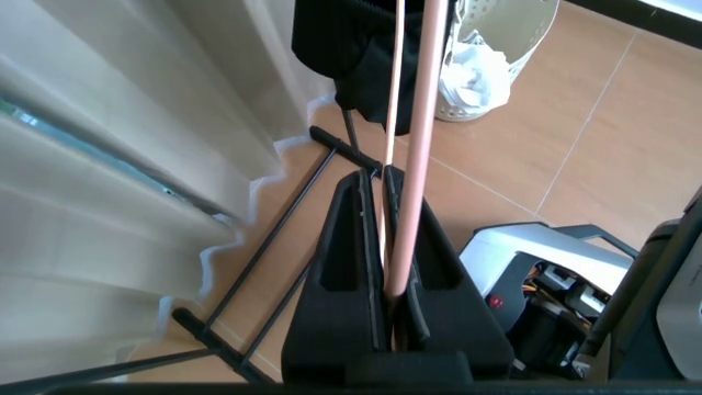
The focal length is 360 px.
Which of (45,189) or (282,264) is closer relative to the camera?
(45,189)

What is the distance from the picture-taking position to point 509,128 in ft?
4.04

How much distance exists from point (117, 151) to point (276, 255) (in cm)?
63.9

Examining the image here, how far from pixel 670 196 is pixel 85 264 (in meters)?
1.58

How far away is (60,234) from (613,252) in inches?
47.31

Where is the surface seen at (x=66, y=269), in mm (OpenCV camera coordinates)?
(-547, 142, 690)

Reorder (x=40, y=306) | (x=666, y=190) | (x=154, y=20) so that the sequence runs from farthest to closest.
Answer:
1. (x=666, y=190)
2. (x=40, y=306)
3. (x=154, y=20)

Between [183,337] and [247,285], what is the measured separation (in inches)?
10.13

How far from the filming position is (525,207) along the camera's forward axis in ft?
3.74

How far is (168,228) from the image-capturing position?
93.4 cm

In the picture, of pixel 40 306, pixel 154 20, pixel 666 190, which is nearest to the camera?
pixel 154 20

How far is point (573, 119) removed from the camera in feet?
3.97

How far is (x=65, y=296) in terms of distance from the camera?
0.77m

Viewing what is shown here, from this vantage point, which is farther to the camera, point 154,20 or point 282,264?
point 282,264

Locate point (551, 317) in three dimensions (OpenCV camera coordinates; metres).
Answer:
(0.488, 0.291, 0.856)

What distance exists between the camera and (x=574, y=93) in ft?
4.06

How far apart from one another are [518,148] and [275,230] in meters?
0.86

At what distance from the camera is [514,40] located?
3.587ft

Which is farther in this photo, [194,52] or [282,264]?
[282,264]

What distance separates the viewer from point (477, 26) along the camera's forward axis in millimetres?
1185

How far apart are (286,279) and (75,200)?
637 millimetres

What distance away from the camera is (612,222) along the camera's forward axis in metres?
1.09

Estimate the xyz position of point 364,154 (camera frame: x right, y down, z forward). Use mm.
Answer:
(57, -149, 1261)
